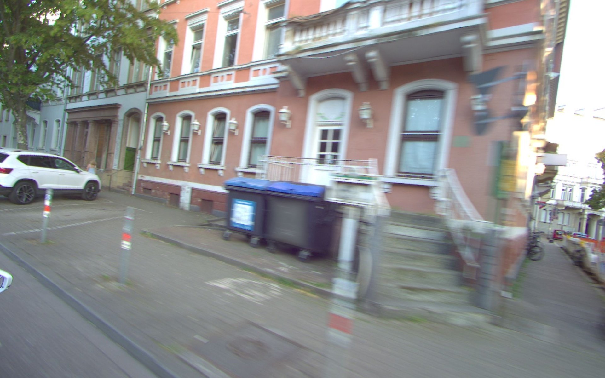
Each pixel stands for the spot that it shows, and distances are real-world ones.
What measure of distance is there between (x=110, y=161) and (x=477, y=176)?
18099 millimetres

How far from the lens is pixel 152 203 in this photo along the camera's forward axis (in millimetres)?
13643

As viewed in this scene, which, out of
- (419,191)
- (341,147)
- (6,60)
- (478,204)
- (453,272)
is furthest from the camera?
(6,60)

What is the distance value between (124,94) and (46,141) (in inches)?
471

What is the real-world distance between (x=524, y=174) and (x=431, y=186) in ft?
9.53

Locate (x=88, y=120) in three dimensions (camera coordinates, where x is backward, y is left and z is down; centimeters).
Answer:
(-1934, 1341, -461)

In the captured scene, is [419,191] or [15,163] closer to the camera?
[419,191]

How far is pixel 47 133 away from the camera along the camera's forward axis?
24.4 meters

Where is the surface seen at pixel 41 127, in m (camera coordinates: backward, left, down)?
(-24.59, 20.79, -5.31)

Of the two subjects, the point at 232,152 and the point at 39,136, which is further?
the point at 39,136

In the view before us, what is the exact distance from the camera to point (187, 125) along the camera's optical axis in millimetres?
14041

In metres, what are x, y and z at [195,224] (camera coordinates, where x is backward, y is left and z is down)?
(-9.52, 3.31, 0.80)

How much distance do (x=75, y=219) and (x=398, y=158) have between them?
831cm

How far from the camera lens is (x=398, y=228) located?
17.7 ft

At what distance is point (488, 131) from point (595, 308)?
15.3ft

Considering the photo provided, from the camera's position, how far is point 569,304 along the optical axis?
6.20 m

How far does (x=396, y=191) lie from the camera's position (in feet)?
24.6

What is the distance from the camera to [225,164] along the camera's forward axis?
475 inches

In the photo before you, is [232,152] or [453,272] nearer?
[453,272]

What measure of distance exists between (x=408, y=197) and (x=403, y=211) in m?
1.41

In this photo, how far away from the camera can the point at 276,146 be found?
9.65 meters

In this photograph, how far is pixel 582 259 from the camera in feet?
47.7

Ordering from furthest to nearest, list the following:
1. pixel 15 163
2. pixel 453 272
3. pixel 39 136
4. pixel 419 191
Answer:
pixel 39 136, pixel 15 163, pixel 419 191, pixel 453 272
